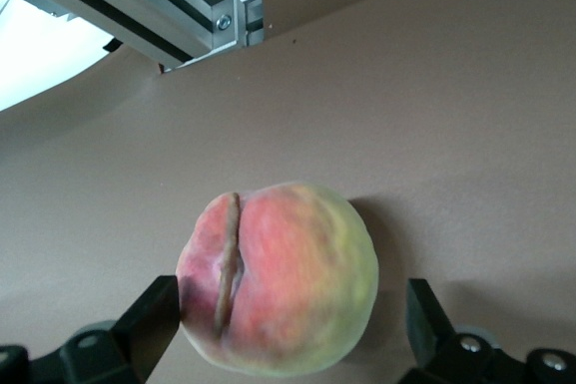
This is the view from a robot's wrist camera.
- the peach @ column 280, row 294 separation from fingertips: 3.1 centimeters
